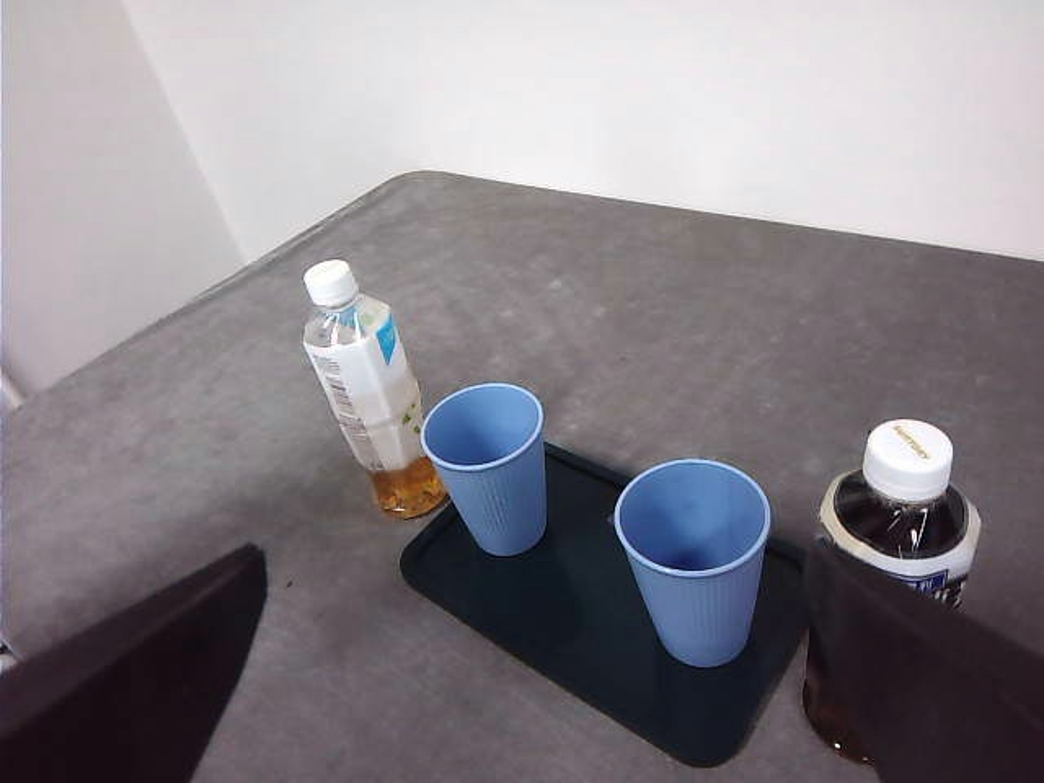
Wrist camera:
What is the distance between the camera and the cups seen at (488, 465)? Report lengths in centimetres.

46.2

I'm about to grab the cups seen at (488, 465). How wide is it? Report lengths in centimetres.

7.3

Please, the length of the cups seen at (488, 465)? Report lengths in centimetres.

12.3

